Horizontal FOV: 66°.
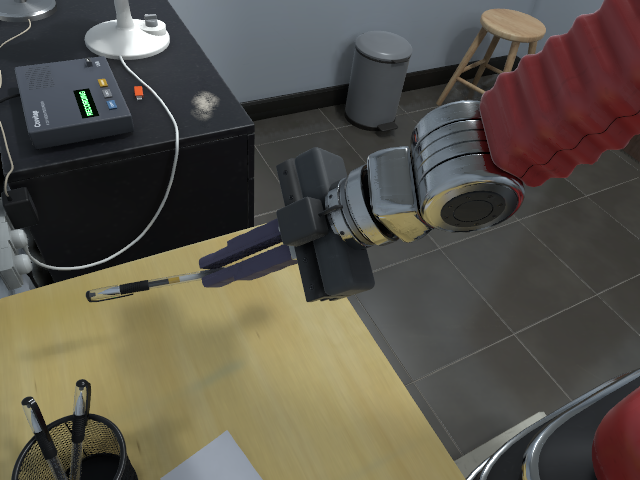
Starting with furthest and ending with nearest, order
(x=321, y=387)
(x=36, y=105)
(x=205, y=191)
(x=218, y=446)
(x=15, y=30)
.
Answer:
(x=15, y=30), (x=205, y=191), (x=36, y=105), (x=321, y=387), (x=218, y=446)

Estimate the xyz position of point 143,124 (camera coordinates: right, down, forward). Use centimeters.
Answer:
(-38.0, -24.9, 105.6)

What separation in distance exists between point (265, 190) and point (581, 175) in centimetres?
143.5

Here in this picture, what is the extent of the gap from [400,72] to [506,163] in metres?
1.921

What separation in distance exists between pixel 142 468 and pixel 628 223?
2.133 metres

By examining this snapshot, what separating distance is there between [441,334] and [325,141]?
3.431 feet

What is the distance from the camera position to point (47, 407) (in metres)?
0.539

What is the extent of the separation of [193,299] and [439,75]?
232.0 cm

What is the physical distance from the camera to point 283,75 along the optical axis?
217.0 cm

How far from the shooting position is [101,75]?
1.085 m

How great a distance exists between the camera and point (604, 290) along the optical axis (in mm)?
1762

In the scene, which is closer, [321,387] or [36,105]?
[321,387]

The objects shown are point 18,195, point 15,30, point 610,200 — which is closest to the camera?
point 18,195

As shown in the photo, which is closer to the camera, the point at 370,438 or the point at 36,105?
the point at 370,438

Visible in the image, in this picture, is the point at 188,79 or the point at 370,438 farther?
the point at 188,79

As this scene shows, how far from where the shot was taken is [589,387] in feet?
4.873

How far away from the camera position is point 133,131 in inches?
40.39

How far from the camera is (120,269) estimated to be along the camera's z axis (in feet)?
2.221

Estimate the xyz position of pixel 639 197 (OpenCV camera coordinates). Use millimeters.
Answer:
(1407, -187, 2160)

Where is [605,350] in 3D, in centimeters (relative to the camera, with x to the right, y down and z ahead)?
(92.2, 35.7, 158.4)

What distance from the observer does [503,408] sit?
4.624 feet

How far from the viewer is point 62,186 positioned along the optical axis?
98.2cm

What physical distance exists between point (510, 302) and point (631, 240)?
69.0 cm
